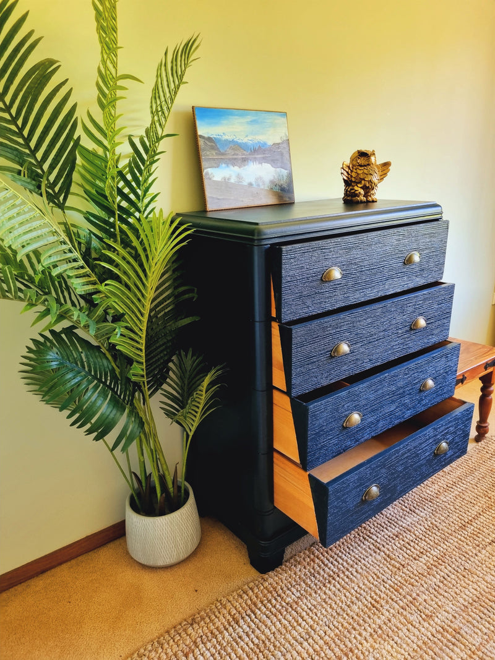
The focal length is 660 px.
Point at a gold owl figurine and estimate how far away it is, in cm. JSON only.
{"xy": [362, 177], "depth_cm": 227.0}
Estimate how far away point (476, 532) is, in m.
2.310
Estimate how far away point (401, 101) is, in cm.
279.0
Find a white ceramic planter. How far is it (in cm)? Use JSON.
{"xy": [163, 534], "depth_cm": 212.9}
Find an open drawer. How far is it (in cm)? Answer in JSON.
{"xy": [372, 471], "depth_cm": 201.9}
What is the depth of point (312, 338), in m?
1.870
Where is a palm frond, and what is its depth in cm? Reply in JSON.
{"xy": [159, 119], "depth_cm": 188.7}
